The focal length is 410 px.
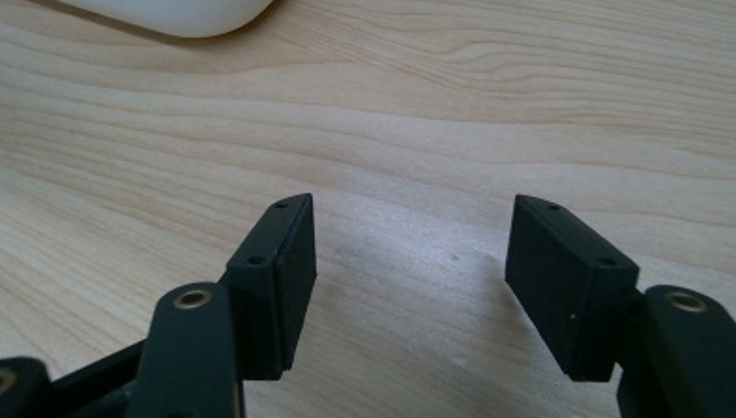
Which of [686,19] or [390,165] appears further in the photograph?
[686,19]

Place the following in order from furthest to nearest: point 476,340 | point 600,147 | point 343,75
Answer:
point 343,75 > point 600,147 > point 476,340

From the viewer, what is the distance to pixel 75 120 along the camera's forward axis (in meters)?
0.151

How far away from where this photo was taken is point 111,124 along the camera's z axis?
149 millimetres

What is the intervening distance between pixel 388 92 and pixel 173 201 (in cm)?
8.1

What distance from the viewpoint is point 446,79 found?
0.147 metres

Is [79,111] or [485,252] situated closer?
[485,252]

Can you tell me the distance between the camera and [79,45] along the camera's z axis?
6.71 inches

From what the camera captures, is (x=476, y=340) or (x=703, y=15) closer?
(x=476, y=340)

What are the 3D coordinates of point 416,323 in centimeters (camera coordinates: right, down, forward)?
(1.3, 3.1, 10.8)

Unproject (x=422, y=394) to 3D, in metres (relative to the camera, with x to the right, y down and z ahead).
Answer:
(0.014, 0.046, 0.100)

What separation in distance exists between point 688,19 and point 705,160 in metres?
0.066

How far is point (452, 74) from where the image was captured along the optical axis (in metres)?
0.148

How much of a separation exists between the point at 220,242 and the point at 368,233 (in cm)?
4.5

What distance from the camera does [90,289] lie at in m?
0.120

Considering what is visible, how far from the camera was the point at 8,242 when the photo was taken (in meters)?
0.129

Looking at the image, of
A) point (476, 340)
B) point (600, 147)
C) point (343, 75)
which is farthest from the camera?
point (343, 75)

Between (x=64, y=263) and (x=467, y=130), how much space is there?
0.132 m

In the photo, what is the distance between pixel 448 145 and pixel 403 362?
7.0cm

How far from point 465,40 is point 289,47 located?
68mm

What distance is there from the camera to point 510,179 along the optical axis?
0.126 m

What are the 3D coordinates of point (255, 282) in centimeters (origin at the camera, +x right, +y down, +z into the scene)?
(-1.9, 1.2, 7.0)

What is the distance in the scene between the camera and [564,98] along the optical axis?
0.456 feet
